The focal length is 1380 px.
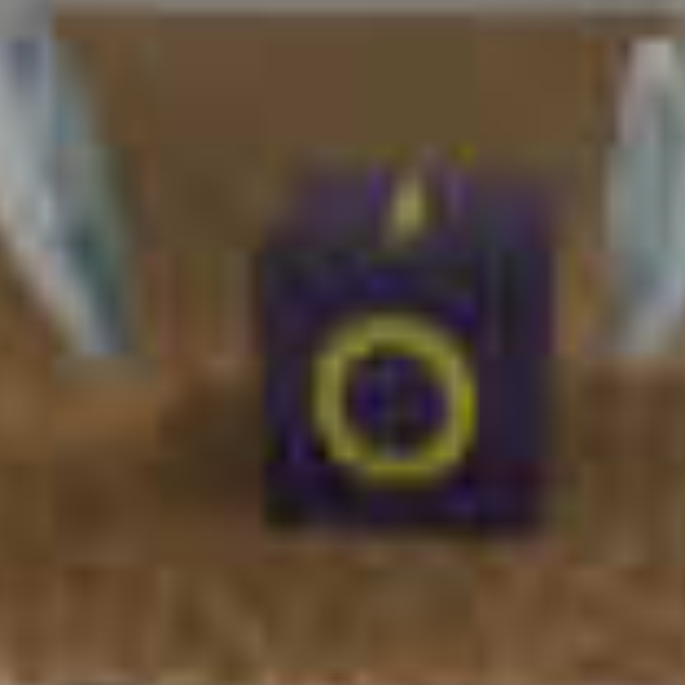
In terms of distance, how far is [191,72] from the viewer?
0.355 m

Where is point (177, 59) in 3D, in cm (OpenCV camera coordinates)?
(-4.3, -7.5, 36.4)

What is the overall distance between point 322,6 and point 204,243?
18.1 centimetres

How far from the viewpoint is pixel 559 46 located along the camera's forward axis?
379mm

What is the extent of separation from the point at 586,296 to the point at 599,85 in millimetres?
129

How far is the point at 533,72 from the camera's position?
35.7 centimetres

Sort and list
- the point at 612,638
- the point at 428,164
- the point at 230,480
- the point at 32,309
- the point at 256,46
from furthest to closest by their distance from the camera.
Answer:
the point at 256,46 → the point at 428,164 → the point at 32,309 → the point at 230,480 → the point at 612,638

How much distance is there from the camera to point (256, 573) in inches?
6.44

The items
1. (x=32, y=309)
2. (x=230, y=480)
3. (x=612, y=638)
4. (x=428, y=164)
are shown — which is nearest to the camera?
(x=612, y=638)

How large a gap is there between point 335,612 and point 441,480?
0.068 ft

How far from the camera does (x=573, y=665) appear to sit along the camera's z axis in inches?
5.85

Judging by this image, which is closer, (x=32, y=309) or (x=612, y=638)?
(x=612, y=638)

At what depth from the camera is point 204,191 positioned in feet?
0.913

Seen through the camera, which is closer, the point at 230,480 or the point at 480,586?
the point at 480,586

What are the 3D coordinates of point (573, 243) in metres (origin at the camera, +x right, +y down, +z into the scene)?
(0.042, -0.018, 0.253)

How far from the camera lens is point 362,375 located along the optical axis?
16.1 cm

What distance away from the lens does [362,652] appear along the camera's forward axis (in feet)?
0.495

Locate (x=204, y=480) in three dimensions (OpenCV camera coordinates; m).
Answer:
(-0.018, 0.018, 0.181)

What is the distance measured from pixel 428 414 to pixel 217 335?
6.5cm

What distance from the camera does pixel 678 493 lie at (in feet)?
0.582

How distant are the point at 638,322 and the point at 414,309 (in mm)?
46

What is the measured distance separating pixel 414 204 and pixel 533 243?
17 millimetres

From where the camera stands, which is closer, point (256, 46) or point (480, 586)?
point (480, 586)
